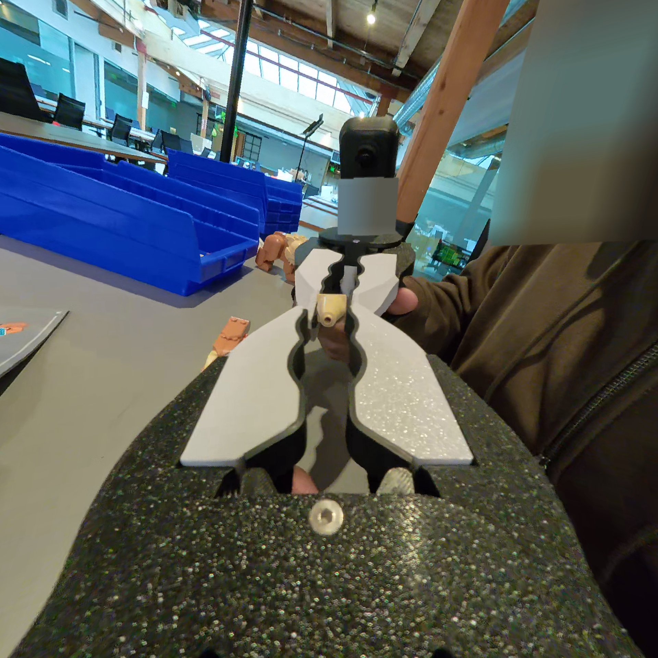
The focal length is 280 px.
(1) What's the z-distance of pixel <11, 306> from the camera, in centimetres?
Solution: 23.3 cm.
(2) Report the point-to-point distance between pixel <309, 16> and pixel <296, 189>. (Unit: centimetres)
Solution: 574.8 cm.
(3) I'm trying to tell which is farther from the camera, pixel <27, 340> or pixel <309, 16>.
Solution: Pixel <309, 16>.
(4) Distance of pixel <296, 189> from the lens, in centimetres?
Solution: 81.9 cm.
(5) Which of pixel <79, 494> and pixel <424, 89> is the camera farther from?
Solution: Pixel <424, 89>.
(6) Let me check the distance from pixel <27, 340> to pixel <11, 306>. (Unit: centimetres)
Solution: 6.1 cm.
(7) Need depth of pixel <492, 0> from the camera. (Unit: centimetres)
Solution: 128.4 cm.
